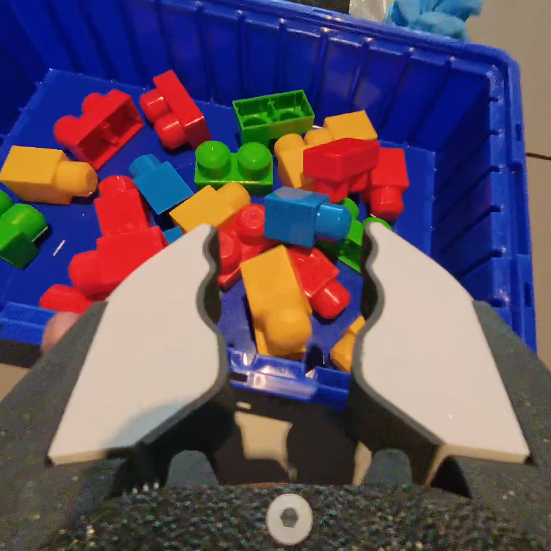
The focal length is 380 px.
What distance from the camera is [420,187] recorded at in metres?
0.34

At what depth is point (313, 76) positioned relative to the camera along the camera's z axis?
30.9cm

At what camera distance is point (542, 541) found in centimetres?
5.0

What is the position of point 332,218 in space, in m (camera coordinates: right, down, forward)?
(0.039, -0.040, 0.252)

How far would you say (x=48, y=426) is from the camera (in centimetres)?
6.7

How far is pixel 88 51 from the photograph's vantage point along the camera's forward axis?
1.122 feet

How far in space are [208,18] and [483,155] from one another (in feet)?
0.76

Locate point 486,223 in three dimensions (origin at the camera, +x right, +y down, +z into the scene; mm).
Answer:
(138, -35, 240)

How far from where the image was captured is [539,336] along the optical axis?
11.96 inches

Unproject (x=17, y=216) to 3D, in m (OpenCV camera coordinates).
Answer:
(-0.185, -0.045, 0.284)

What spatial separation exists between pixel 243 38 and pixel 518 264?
25.7cm

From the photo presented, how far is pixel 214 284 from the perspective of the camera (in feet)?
0.34

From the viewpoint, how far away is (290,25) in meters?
0.28

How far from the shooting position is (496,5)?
0.44 metres

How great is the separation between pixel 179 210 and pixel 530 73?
0.42 meters
